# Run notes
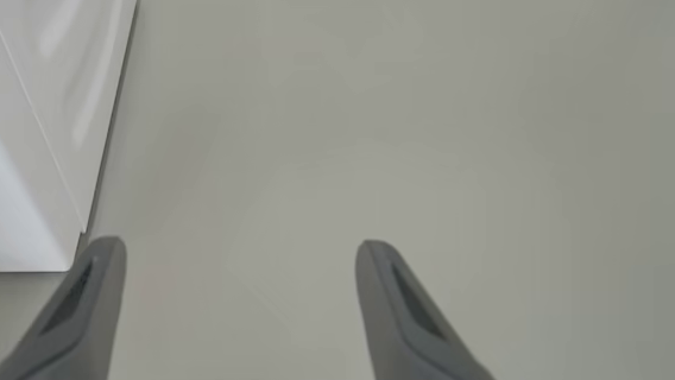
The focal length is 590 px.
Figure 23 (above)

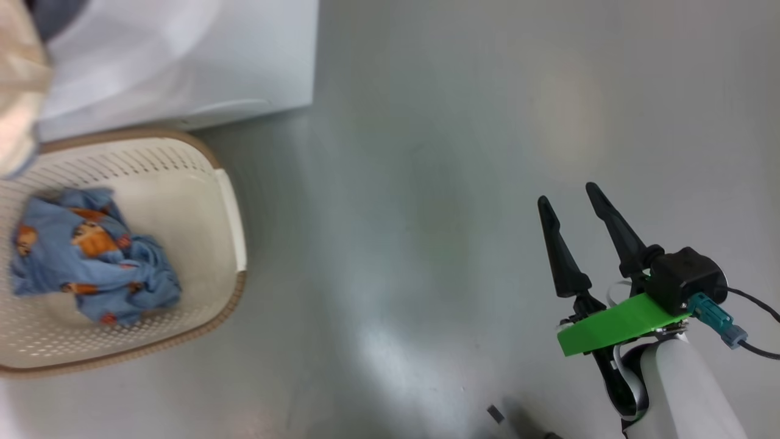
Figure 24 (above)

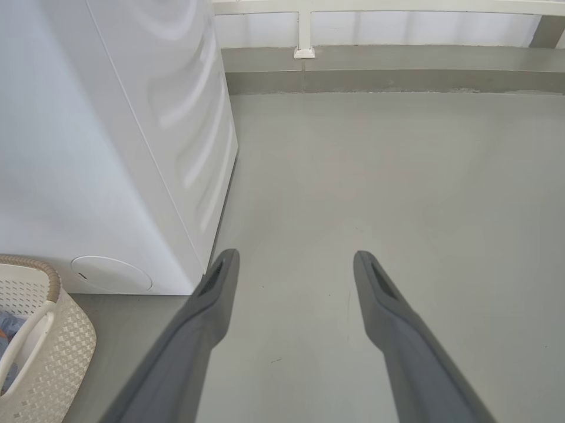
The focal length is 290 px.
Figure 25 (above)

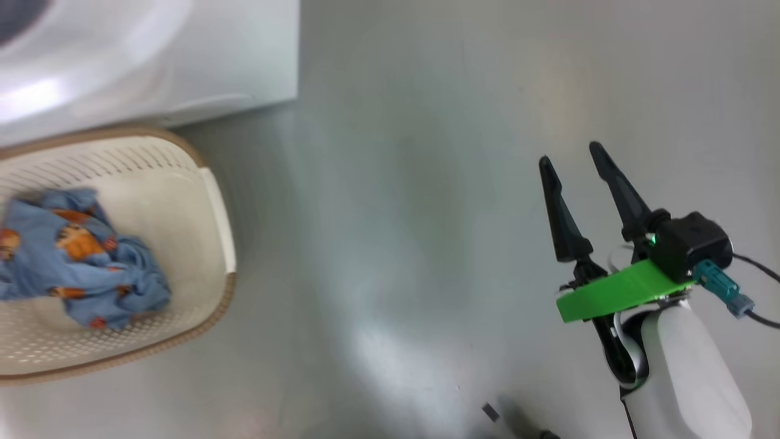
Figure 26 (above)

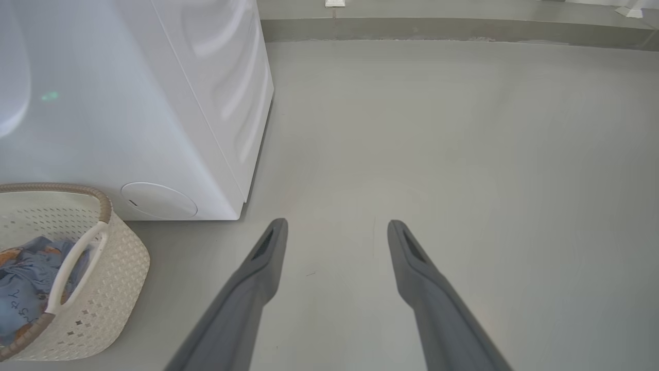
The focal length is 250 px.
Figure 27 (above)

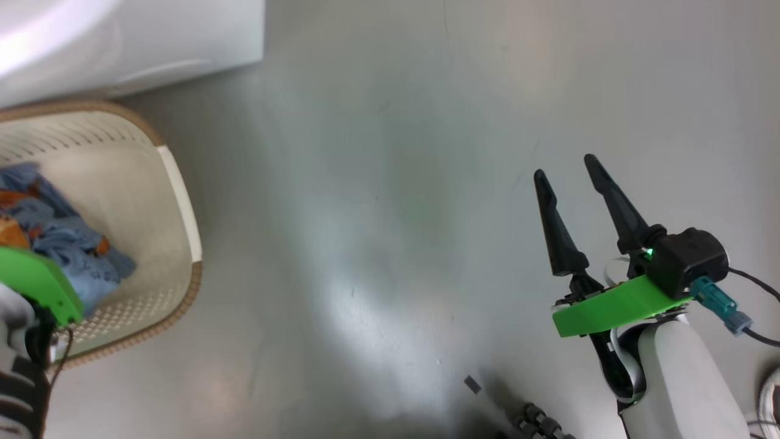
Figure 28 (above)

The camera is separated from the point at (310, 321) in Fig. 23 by 15.7 inches.
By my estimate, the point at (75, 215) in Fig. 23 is 15.5 inches from the camera.
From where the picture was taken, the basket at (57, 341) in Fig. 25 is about 11.7 inches away.
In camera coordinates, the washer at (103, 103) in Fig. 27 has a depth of 8.8 inches.
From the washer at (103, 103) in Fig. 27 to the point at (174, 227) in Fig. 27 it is 9.2 inches.
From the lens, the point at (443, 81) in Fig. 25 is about 29.9 inches away.
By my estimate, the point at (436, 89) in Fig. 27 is 23.5 inches from the camera.
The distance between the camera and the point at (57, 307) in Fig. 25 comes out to 11.7 inches.
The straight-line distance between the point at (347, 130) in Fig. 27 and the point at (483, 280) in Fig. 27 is 13.8 inches.
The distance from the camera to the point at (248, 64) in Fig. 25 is 31.3 inches.
